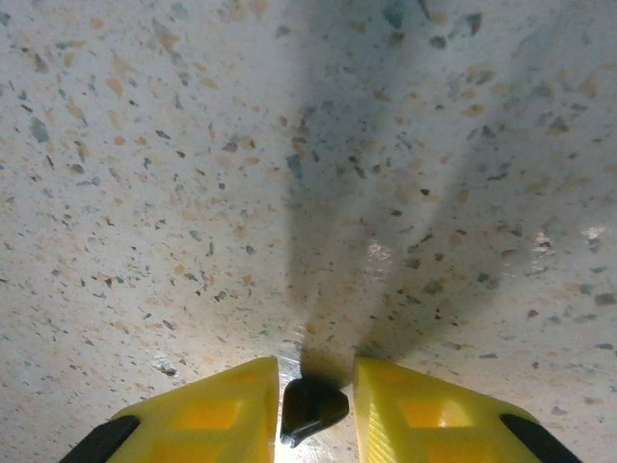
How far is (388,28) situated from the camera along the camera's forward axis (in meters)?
0.052

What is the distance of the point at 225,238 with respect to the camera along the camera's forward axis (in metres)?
0.080

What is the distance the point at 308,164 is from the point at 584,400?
0.077 m

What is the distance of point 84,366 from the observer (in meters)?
0.125

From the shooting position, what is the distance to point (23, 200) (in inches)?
3.50

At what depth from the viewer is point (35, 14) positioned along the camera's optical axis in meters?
0.064

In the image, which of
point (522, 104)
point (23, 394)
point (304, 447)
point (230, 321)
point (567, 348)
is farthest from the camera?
point (23, 394)

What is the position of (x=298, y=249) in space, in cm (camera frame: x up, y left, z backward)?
(-0.3, 0.2, -7.7)

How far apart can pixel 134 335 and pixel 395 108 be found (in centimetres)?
9.4

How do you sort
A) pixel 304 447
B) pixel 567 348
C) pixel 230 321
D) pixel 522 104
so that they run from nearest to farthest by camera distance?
pixel 522 104 → pixel 567 348 → pixel 230 321 → pixel 304 447

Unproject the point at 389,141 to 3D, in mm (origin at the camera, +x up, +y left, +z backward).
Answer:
(15, -13, -61)

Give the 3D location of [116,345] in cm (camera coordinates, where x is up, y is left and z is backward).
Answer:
(-3.3, 5.9, -11.3)

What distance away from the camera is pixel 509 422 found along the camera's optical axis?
6.0cm

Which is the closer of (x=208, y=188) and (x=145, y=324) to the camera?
(x=208, y=188)

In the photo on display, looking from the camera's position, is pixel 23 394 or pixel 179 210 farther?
pixel 23 394

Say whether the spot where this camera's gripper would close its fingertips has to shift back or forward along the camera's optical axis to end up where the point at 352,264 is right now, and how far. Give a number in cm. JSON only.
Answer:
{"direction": "back", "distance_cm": 1.7}

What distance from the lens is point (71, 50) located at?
2.58 inches

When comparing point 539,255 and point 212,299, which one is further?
point 212,299

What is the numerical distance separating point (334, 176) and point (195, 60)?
0.097 feet

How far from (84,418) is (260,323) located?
0.108 meters

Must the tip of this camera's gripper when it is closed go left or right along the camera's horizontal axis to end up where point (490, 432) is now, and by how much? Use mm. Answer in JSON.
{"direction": "right", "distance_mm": 26}

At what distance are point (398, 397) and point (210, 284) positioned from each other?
0.048m

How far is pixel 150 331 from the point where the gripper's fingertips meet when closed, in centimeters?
4.8

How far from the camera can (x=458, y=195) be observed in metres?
0.063

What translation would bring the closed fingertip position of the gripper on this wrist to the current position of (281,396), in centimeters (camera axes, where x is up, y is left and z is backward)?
(-1.0, 0.9, -1.1)

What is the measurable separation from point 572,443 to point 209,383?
0.278ft

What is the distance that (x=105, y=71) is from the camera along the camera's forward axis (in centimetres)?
6.6
